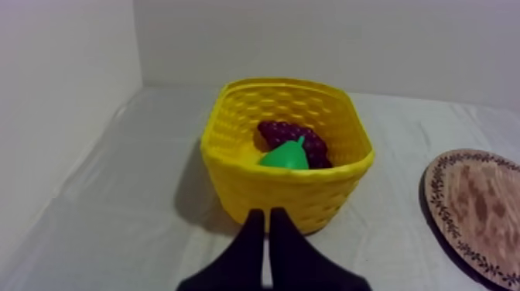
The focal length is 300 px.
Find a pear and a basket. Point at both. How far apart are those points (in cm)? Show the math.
Pear: at (285, 156), depth ≈ 37.0 cm
Basket: at (255, 182), depth ≈ 27.7 cm
Offset in the image plane ≈ 4.1 cm
Depth offset = 37.0 - 27.7 = 9.3 cm
Straight-line distance = √(offset in the image plane² + depth offset²) = √(4.1² + 9.3²) = 10.2 cm
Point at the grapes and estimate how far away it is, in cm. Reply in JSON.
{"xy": [314, 145], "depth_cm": 43.5}
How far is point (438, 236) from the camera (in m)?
0.322
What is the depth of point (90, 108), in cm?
50.1
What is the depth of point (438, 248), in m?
0.306
